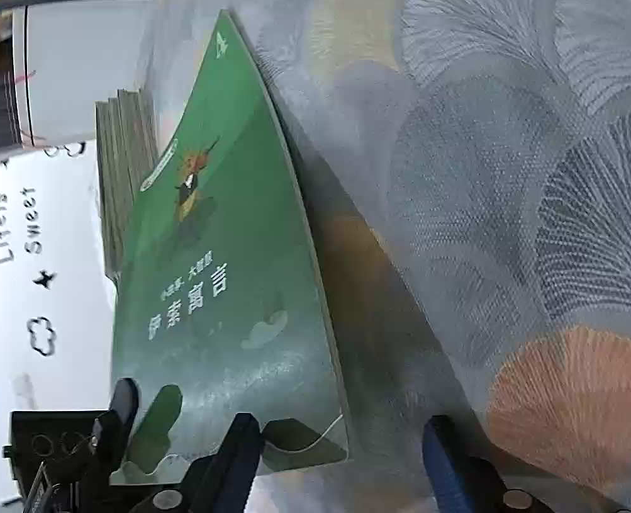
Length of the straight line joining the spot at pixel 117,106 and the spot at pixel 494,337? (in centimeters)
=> 39.6 cm
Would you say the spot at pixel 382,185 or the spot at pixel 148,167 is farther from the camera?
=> the spot at pixel 148,167
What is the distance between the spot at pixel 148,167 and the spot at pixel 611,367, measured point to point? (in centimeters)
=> 35.1 cm
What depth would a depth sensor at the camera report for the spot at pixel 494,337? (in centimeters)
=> 9.6 cm
